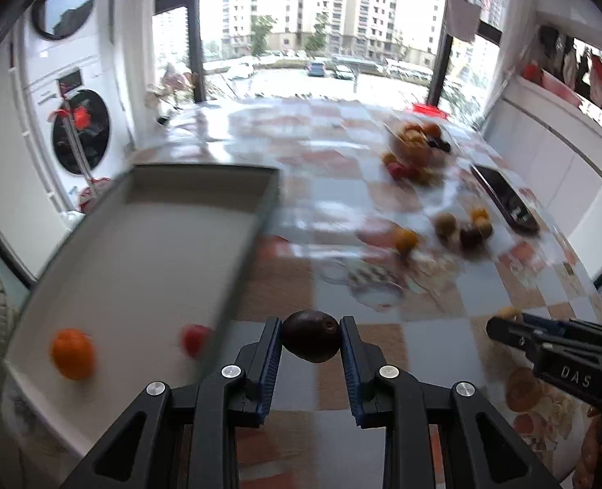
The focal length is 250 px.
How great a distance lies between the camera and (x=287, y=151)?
35.2 cm

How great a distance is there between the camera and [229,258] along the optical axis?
210mm

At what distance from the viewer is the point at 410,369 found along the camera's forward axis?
0.148 metres

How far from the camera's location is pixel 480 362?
0.146 metres

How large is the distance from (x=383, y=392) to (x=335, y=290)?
0.124 meters

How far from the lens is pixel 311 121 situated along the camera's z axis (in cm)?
44.4

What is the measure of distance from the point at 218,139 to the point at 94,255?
27.3 centimetres

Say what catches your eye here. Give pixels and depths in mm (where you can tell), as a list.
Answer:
- dark purple fruit (311, 336): 104 mm
- orange fruit (72, 354)
- open box (145, 240): 222 mm

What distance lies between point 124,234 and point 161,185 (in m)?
0.081

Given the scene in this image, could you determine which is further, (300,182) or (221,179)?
(300,182)

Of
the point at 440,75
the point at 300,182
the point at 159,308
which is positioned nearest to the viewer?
the point at 159,308

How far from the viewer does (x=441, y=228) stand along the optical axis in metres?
0.229

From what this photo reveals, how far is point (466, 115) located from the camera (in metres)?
1.600

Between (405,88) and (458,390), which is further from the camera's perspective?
(405,88)

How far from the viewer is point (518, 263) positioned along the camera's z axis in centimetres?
21.7

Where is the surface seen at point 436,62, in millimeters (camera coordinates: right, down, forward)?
(961, -1349, 1300)

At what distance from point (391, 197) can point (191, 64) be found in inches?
72.13

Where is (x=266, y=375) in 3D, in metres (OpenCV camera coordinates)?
(-0.012, 0.044, 0.077)
